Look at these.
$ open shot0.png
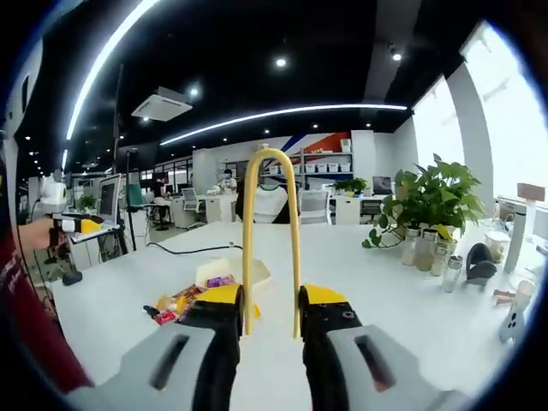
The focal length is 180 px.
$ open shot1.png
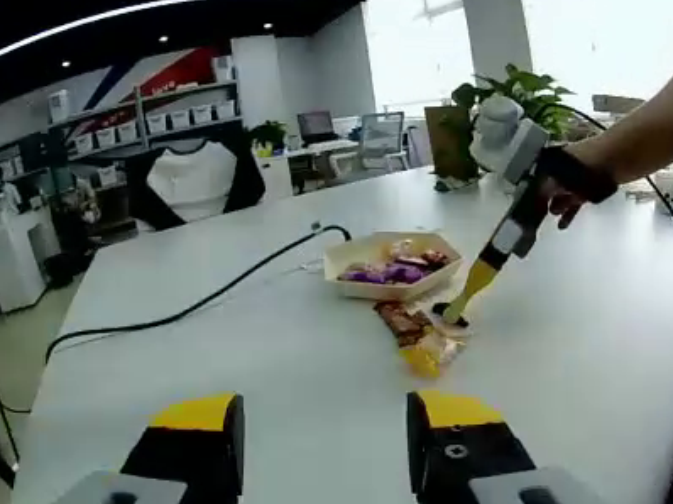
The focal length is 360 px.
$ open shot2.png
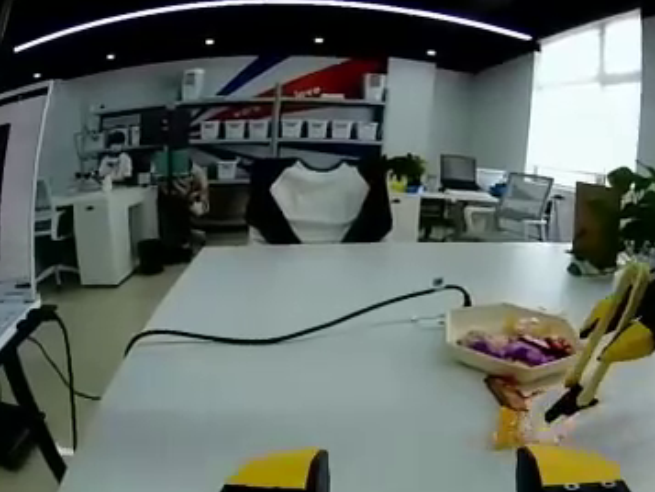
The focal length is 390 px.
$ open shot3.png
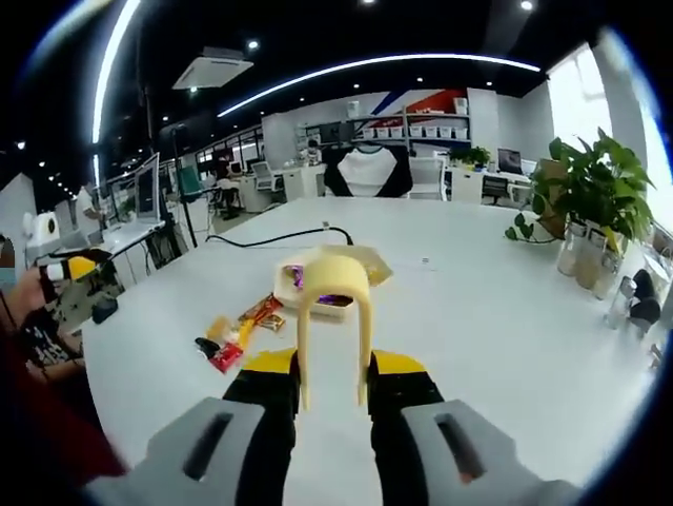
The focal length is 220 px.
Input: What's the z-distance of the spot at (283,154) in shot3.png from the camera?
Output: About 17.7 ft.
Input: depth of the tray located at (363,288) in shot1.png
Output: About 1.5 ft.
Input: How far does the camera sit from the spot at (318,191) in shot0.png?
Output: About 8.0 ft.
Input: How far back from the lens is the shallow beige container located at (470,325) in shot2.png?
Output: About 1.8 ft.
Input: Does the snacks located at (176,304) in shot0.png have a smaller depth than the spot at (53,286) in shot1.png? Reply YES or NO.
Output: YES.
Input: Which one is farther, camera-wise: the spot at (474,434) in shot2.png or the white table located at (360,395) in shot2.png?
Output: The white table located at (360,395) in shot2.png.
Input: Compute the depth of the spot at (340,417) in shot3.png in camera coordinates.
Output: About 0.6 ft.
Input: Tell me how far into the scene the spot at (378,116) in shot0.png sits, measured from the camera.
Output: About 12.1 ft.
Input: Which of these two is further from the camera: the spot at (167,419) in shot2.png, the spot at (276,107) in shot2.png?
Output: The spot at (276,107) in shot2.png.
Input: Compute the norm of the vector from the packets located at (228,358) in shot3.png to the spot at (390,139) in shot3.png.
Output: About 16.5 ft.
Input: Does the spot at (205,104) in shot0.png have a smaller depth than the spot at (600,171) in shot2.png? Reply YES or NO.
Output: NO.
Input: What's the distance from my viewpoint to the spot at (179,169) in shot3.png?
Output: About 4.7 ft.
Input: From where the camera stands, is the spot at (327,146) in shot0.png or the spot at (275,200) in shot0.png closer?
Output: The spot at (275,200) in shot0.png.
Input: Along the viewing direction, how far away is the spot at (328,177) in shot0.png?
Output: About 15.4 ft.
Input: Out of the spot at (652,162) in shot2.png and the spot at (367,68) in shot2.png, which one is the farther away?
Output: The spot at (367,68) in shot2.png.
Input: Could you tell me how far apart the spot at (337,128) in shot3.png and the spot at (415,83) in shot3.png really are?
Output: About 7.8 ft.
